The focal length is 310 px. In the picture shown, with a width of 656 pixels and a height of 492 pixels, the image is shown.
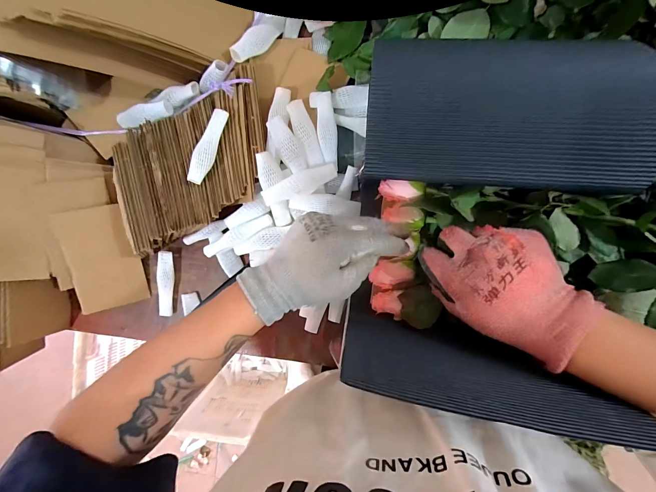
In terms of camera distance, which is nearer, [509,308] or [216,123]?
[509,308]

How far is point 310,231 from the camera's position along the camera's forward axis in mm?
265

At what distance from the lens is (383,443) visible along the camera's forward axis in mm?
208

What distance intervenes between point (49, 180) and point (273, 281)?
34.8cm

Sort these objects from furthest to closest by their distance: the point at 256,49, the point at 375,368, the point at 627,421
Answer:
the point at 256,49, the point at 375,368, the point at 627,421

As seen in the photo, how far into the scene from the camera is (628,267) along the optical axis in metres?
0.272

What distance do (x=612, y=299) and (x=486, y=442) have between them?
6.99 inches

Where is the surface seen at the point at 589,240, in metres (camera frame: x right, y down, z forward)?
(0.237, -0.005, 0.281)

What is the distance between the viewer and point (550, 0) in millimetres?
354

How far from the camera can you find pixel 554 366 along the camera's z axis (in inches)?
8.82

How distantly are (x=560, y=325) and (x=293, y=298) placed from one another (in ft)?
0.654

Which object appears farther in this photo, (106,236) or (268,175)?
(106,236)

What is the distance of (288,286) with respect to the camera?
0.863 feet

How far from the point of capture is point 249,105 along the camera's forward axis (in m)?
0.380

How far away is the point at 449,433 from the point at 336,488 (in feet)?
0.270

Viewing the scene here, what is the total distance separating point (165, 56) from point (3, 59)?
0.547 ft

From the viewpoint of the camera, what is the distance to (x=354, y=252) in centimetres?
25.6

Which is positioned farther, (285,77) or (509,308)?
(285,77)

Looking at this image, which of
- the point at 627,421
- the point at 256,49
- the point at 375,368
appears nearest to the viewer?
the point at 627,421

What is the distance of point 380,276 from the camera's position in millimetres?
331

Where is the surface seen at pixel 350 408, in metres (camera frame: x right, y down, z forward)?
(0.018, 0.130, 0.248)

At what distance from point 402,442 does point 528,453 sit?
0.281 feet

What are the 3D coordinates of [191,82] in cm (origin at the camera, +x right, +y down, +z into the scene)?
(-17.1, -20.4, 38.6)
